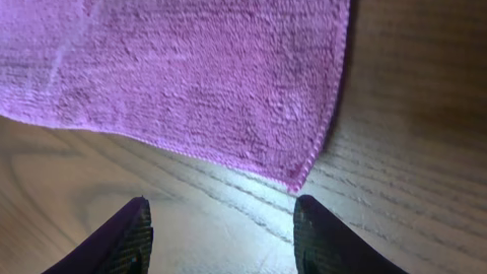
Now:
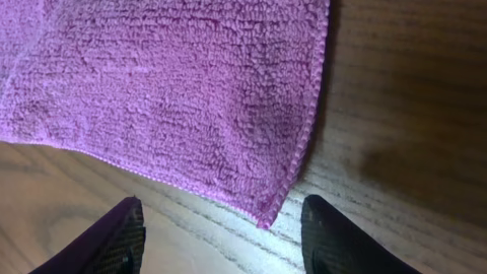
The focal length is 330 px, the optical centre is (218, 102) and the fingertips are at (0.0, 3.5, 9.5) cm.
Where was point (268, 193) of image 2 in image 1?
[296, 162]
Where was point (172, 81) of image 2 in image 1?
[208, 67]
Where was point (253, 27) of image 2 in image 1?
[284, 18]
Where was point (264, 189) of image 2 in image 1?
[292, 159]
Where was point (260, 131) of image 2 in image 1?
[288, 109]
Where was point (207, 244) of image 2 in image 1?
[238, 212]
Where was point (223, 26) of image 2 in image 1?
[258, 18]
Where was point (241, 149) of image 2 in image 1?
[272, 125]
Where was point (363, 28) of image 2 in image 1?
[380, 18]
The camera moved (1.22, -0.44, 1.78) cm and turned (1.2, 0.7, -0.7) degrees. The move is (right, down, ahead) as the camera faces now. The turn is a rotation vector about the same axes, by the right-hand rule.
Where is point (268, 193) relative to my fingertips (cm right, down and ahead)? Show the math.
Match in image 1: (296, 162)
Lens distortion: small
Corrected for the turn = (296, 162) rotated by (-1.2, -0.7, 0.7) degrees = (291, 170)
Disparity in x = 291 - 268 = 23 px
Pixels from centre = 291 - 218 = 73 px
Depth = (focal length * move right - pixels from centre * move ahead) / disparity = (330 * 1.22 - 73 * 1.78) / 23 = (402.6 - 129.94) / 23 = 272.66 / 23 = 11.9 cm
Right of the camera = (x - centre x) * depth / focal length = (268 - 218) * 11.9 / 330 = 1.8 cm
Down from the camera = (y - centre y) * depth / focal length = (193 - 102) * 11.9 / 330 = 3.3 cm
From the fingertips = (right, down, depth) - fingertips = (1.8, 3.3, 11.9) - (0.0, 3.5, 9.5) = (1.8, -0.2, 2.4) cm
Between the fingers? no
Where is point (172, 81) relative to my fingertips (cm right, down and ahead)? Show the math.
Match in image 1: (208, 67)
Lens distortion: small
Corrected for the turn = (208, 67) rotated by (-1.2, -0.7, 0.7) degrees = (204, 74)
Disparity in x = 204 - 172 = 32 px
Pixels from centre = 204 - 218 = -14 px
Depth = (focal length * move right - pixels from centre * move ahead) / disparity = (330 * 1.22 - (-14) * 1.78) / 32 = (402.6 - (-24.92)) / 32 = 427.52 / 32 = 13.4 cm
Right of the camera = (x - centre x) * depth / focal length = (172 - 218) * 13.4 / 330 = -1.9 cm
Down from the camera = (y - centre y) * depth / focal length = (81 - 102) * 13.4 / 330 = -0.9 cm
From the fingertips = (right, down, depth) - fingertips = (-1.9, -0.9, 13.4) - (0.0, 3.5, 9.5) = (-1.9, -4.4, 3.9) cm
Between the fingers? no
